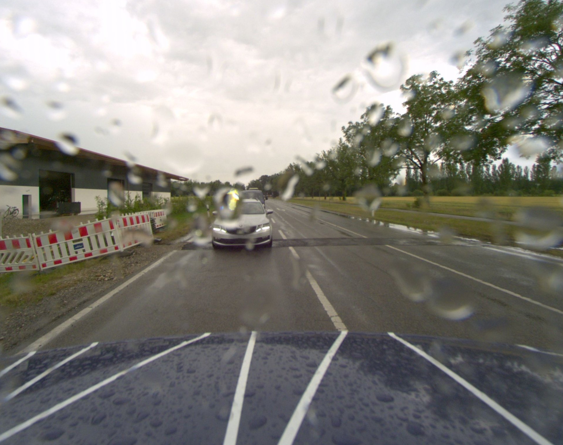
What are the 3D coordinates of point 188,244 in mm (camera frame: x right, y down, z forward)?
(-3287, 772, 9086)

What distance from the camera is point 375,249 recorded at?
8.40 metres

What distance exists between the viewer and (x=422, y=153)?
101ft

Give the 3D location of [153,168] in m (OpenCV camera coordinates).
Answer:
(-23.87, -9.93, 46.43)

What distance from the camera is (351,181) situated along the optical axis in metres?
45.9

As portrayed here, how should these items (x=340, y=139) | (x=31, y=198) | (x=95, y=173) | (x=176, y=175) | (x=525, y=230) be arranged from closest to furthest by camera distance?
1. (x=525, y=230)
2. (x=31, y=198)
3. (x=95, y=173)
4. (x=340, y=139)
5. (x=176, y=175)

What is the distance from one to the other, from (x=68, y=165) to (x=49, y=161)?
3.11m

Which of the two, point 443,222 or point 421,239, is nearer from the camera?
point 421,239

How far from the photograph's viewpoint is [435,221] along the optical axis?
17.6 m

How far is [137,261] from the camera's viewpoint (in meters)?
6.79

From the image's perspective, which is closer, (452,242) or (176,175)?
(452,242)

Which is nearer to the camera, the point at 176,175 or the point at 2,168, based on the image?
the point at 2,168

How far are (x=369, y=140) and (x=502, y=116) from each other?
971 centimetres

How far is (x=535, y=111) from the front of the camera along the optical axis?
16968 mm

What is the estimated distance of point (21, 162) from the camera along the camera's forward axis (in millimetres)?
24045

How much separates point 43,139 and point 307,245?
2619 cm

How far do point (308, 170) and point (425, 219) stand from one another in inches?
2013

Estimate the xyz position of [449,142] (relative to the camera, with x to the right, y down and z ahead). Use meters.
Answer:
(10.12, -4.92, 16.99)

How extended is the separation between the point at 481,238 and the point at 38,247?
14.8 m

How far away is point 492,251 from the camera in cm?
841

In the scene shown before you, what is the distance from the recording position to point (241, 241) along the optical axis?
7114 millimetres

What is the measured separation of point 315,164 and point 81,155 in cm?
5085

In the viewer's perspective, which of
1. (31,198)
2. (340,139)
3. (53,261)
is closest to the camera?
(53,261)
